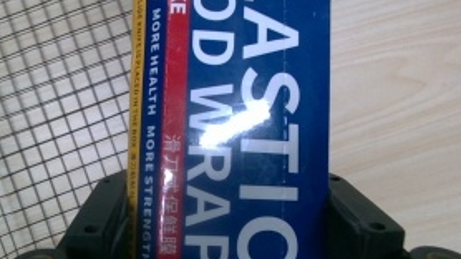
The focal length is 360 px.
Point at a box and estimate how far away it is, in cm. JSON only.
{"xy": [229, 158], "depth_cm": 8.1}
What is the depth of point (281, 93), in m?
0.083
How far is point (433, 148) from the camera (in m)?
0.264
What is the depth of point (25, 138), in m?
0.257
